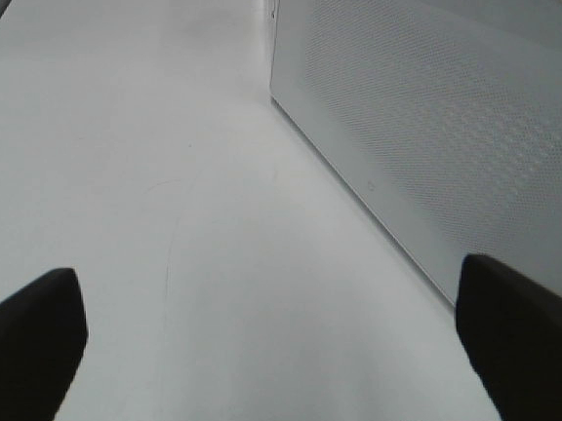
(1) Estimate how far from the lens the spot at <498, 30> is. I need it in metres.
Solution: roughly 0.270 metres
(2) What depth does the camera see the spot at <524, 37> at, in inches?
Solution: roughly 10.1 inches
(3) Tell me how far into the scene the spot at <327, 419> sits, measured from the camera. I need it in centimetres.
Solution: roughly 33.7 centimetres
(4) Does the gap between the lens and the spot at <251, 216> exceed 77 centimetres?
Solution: no
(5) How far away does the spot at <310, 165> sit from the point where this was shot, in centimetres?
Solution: roughly 48.2 centimetres
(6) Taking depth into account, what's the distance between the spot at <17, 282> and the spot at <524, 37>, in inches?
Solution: roughly 15.2 inches
